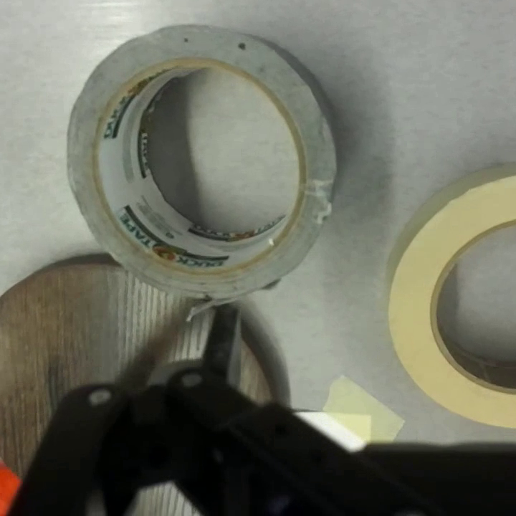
Query: distance from camera to the cream tape at pixel x=197, y=262?
Result: 21.2 cm
Query: Is the cream tape at pixel x=197, y=262's width under 7 cm?
Result: no
